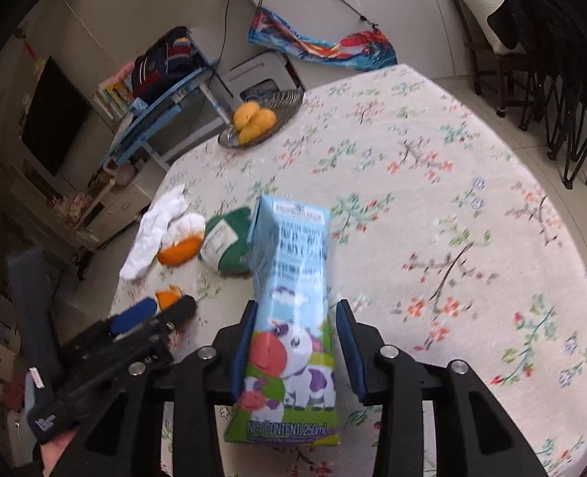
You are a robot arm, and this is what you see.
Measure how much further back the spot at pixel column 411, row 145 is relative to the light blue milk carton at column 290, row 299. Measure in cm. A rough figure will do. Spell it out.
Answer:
Seven centimetres
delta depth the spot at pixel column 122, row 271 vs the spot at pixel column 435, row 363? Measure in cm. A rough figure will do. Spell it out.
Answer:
Sixteen centimetres
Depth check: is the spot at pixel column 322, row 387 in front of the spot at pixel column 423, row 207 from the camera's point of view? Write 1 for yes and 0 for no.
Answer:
1
